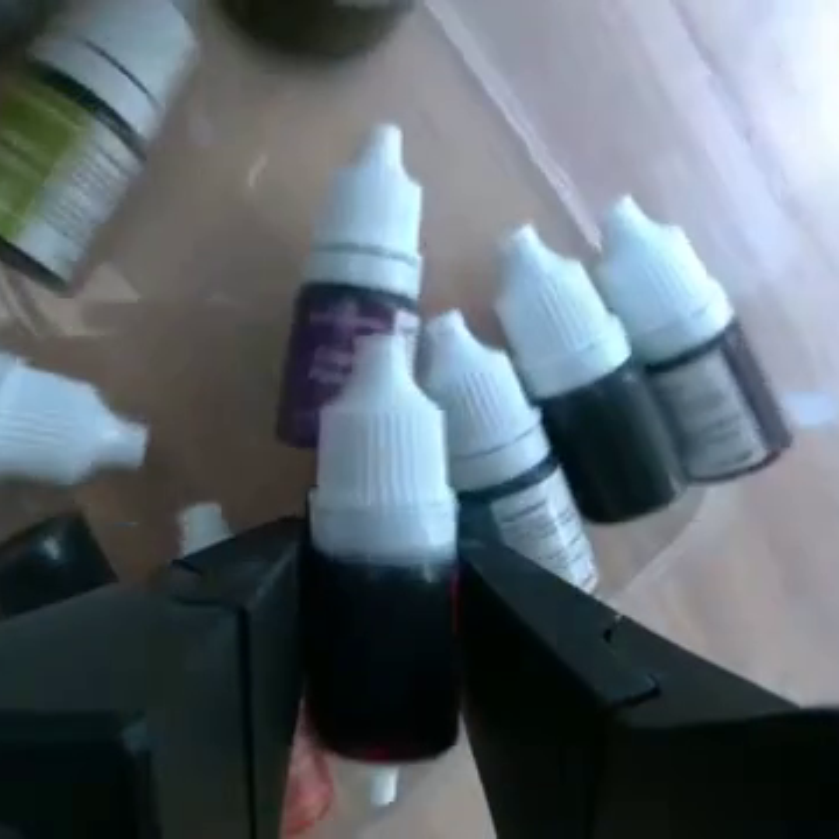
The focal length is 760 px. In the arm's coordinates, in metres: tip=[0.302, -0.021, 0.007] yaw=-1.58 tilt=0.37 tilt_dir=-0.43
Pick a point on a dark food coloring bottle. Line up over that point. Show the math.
Dark food coloring bottle: pixel (378, 611)
Spot straight below the gripper: (382, 549)
Offset right in the picture ~ -0.005 m
Offset up in the picture ~ -0.003 m
Picture right, in the arm's axes = (cos(yaw), sin(yaw)) = (cos(-1.58), sin(-1.58)) = (-0.009, -1.000)
Picture up, in the arm's axes = (-sin(yaw), cos(yaw)) = (1.000, -0.009)
Move = offset right * picture right + offset up * picture up = -0.005 * (-0.009, -1.000) + (-0.003) * (1.000, -0.009) = (-0.003, 0.005) m
New position = tip + move = (0.302, -0.021) + (-0.003, 0.005) = (0.299, -0.016) m
Distance to move = sqrt((-0.003)**2 + 0.005**2) = 0.006 m
Lined up before the move (within 0.02 m)? 0.006 < 0.02, so yes
